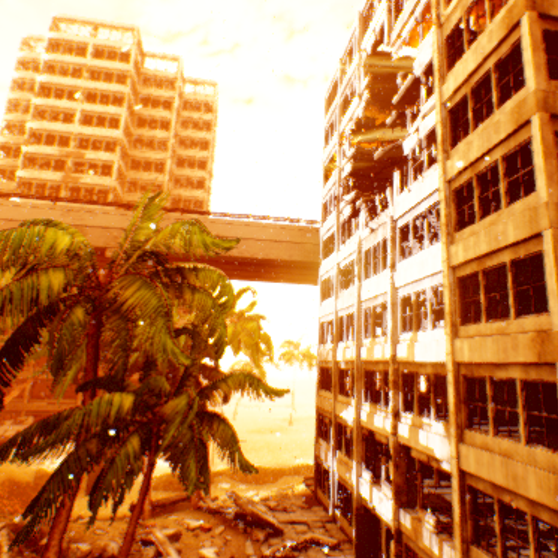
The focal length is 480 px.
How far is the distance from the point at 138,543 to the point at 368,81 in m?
25.3

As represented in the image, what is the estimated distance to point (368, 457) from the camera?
2332cm

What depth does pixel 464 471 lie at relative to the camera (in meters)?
14.4

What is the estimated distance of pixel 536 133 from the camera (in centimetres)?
1115

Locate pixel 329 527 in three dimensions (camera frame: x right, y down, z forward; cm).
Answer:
(285, 1310, 2723)

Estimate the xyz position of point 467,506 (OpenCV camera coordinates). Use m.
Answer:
(5.46, 6.43, 14.22)

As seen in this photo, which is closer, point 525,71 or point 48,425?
point 48,425

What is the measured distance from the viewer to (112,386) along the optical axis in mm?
10861

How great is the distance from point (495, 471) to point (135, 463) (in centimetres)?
890

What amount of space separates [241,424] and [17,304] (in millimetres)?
59390

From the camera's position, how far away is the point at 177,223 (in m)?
11.1

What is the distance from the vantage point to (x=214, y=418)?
36.7ft

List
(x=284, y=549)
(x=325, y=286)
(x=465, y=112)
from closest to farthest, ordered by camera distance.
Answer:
1. (x=465, y=112)
2. (x=284, y=549)
3. (x=325, y=286)

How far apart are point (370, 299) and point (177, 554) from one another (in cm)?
1352

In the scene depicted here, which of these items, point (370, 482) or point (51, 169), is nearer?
point (370, 482)

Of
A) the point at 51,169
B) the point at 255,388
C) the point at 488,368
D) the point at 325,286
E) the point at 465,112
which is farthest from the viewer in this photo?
the point at 51,169

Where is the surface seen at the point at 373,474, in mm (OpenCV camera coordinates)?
(4390, 8787, 22768)

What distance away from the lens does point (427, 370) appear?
1715 cm

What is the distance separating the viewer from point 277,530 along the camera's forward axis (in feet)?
85.0

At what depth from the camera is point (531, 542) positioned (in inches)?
448

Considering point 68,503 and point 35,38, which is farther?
point 35,38

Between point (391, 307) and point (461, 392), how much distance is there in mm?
5985

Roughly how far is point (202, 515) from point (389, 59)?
2842 cm
